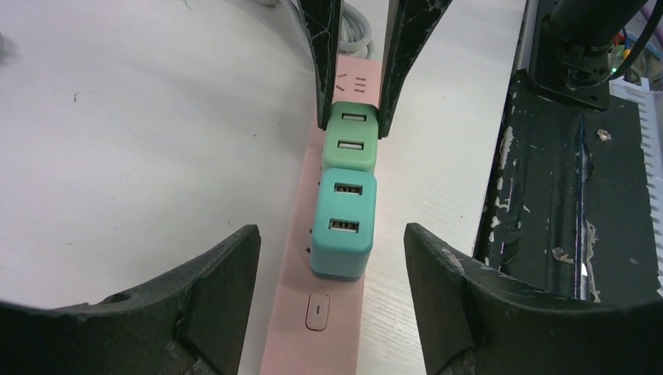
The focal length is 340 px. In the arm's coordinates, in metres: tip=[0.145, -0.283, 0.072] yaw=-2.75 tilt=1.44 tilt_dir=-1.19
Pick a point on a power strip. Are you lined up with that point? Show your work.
Power strip: at (311, 348)
Going straight down, the gripper lands at: (332, 230)
Gap right in the image ≈ -0.008 m
Gap up in the image ≈ -0.043 m
Image right, in the arm's axes = (cos(yaw), sin(yaw)) = (cos(-2.75), sin(-2.75)) = (-0.924, -0.382)
Image up, in the arm's axes = (-sin(yaw), cos(yaw)) = (0.382, -0.924)
Move = gap right * image right + gap up * image up = -0.008 * (-0.924, -0.382) + (-0.043) * (0.382, -0.924) = (-0.009, 0.043) m
Target = tip + move = (0.145, -0.283) + (-0.009, 0.043) = (0.136, -0.240) m
Length of the move = sqrt((-0.009)^2 + 0.043^2) = 0.044 m
Lined up (within 0.02 m)? 0.044 >= 0.02, so no
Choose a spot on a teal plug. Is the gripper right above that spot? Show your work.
Teal plug: at (344, 222)
Going straight down, the gripper lands at: (332, 230)
Gap right in the image ≈ 0.004 m
Gap up in the image ≈ 0.000 m
Image right, in the arm's axes = (cos(yaw), sin(yaw)) = (cos(-2.75), sin(-2.75)) = (-0.924, -0.382)
Image up, in the arm's axes = (-sin(yaw), cos(yaw)) = (0.382, -0.924)
Move = gap right * image right + gap up * image up = 0.004 * (-0.924, -0.382) + 0.000 * (0.382, -0.924) = (-0.004, -0.002) m
Target = tip + move = (0.145, -0.283) + (-0.004, -0.002) = (0.141, -0.285) m
Length of the move = sqrt((-0.004)^2 + (-0.002)^2) = 0.004 m
Lined up (within 0.02 m)? 0.004 < 0.02, so yes
